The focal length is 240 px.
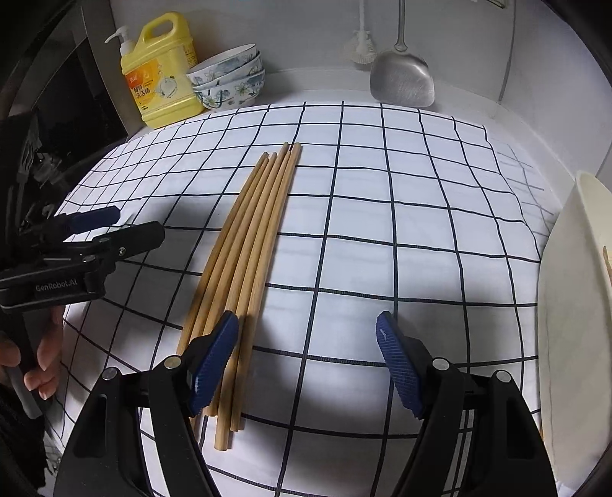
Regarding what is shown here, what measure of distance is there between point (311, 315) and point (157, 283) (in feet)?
0.37

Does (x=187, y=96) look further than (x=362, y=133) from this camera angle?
Yes

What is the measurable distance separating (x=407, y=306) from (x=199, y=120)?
1.124ft

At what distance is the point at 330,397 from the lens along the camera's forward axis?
10.1 centimetres

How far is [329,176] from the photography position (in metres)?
0.18

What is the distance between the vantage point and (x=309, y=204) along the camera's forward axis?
0.17 m

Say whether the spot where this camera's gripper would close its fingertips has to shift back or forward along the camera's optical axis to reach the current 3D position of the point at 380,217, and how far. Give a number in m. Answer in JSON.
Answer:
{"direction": "forward", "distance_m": 0.029}

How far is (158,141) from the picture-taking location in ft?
0.87

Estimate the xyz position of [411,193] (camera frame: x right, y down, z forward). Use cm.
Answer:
(8.3, -5.3, 16.8)

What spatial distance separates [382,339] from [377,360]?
15 mm

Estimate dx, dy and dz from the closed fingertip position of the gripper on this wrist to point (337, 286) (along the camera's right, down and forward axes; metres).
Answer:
(0.016, -0.022, 0.004)

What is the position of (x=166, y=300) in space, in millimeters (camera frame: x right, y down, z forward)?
(-95, 27, 138)

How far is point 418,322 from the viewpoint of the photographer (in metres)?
0.12

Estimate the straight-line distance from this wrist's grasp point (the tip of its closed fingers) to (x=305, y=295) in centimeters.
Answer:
1.7

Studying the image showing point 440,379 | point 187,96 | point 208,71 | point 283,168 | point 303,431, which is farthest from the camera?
point 187,96

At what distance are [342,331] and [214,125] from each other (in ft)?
0.95

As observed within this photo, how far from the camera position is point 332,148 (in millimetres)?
208

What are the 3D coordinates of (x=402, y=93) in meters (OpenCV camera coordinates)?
(0.127, -0.222, 0.235)

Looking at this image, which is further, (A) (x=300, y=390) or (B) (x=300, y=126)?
(B) (x=300, y=126)

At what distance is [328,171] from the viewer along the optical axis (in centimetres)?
18.9

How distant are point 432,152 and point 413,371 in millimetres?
215

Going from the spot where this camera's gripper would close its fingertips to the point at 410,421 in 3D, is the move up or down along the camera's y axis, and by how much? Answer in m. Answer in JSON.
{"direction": "down", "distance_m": 0.044}

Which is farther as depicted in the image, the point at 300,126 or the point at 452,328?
the point at 300,126

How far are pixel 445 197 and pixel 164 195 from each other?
25.8 cm

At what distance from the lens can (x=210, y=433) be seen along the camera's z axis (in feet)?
0.30

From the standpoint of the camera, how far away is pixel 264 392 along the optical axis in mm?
105

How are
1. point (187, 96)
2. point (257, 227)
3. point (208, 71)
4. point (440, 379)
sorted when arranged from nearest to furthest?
point (440, 379), point (257, 227), point (208, 71), point (187, 96)
